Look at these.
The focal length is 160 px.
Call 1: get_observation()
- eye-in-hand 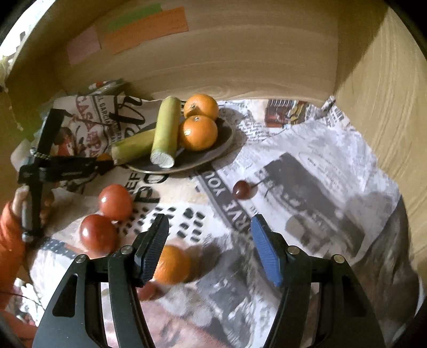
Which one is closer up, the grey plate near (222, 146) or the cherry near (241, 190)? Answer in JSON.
{"estimate": "cherry"}
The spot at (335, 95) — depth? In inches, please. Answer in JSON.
{"estimate_in": 9.8}
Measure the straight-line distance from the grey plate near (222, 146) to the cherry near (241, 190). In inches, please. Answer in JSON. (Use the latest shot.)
{"estimate_in": 3.4}
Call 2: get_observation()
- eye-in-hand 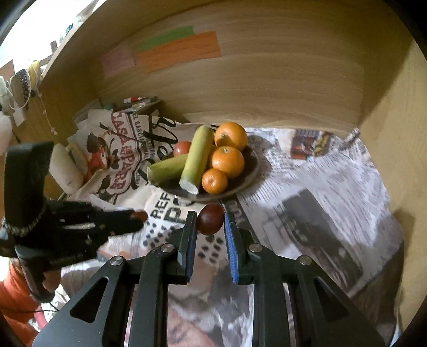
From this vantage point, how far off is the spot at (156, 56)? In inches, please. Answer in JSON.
{"estimate_in": 12.5}
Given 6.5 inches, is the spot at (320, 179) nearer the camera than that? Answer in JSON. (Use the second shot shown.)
{"estimate": false}
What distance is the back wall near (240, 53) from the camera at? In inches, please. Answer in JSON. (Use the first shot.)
{"estimate_in": 10.3}
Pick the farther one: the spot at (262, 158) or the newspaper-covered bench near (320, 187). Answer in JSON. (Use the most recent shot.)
{"estimate": "spot at (262, 158)"}
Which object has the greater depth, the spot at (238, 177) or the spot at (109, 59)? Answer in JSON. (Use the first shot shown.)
{"estimate": "spot at (109, 59)"}
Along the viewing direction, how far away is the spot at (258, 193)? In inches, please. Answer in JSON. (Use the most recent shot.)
{"estimate_in": 10.0}
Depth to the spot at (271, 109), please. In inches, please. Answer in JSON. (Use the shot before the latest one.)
{"estimate_in": 12.9}
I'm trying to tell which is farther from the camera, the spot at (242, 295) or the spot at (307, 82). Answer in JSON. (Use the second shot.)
{"estimate": "spot at (307, 82)"}
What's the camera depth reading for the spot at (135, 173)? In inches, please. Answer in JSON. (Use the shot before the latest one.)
{"estimate_in": 9.9}
